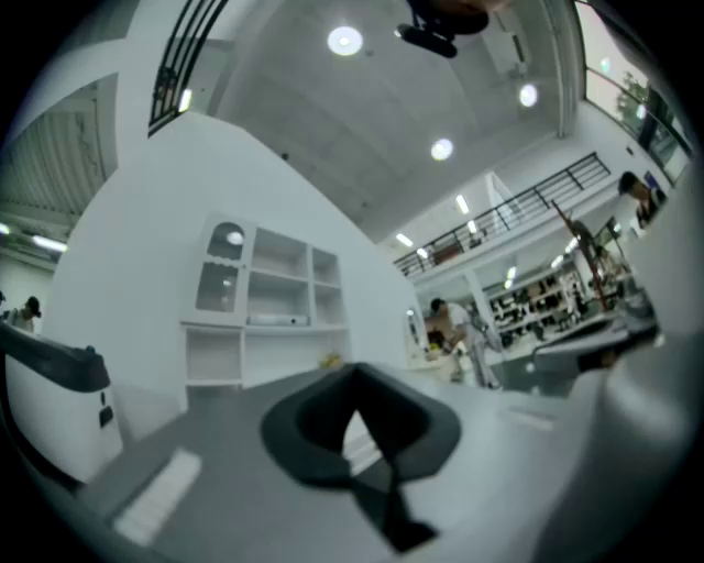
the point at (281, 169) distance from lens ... 1.72 metres
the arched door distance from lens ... 0.71 metres
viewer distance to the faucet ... Can't see any faucet
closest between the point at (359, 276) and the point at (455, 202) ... The point at (359, 276)
